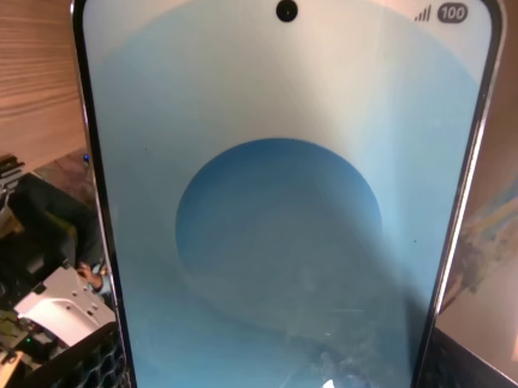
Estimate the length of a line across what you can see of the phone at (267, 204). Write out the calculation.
Physical span ≈ 7.0 cm
Opposite edges: (99, 204), (463, 204)
Apparent span = 463 − 99 = 364 px
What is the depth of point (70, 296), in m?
0.467
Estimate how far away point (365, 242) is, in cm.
7.8
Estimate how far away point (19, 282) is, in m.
0.437
